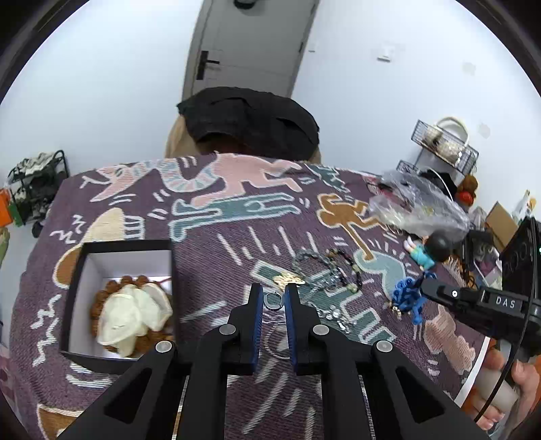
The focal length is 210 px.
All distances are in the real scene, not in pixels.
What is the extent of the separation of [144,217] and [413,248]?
1.601 feet

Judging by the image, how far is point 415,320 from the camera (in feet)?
0.52

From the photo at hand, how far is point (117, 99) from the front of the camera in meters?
0.91

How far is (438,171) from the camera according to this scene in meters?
0.63

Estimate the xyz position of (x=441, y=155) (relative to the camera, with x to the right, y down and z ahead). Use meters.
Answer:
(0.625, -0.296, 0.537)

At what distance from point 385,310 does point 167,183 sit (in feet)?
1.37

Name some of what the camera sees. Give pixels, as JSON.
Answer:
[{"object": "silver chain", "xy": [333, 315]}, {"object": "small silver ring", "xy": [273, 300]}, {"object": "crumpled clear plastic bag", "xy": [416, 203]}]

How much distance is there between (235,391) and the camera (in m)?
0.14

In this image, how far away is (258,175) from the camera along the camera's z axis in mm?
434

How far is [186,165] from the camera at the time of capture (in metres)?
0.38

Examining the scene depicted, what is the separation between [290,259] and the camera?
28.0 cm

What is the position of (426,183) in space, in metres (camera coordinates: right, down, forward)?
(0.386, -0.130, 0.406)

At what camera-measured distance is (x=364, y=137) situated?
970mm

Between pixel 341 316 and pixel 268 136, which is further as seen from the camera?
pixel 268 136

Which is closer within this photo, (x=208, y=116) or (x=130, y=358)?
(x=130, y=358)

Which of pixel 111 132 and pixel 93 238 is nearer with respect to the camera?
pixel 93 238

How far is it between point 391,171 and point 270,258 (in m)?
0.40

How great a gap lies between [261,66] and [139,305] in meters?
1.72
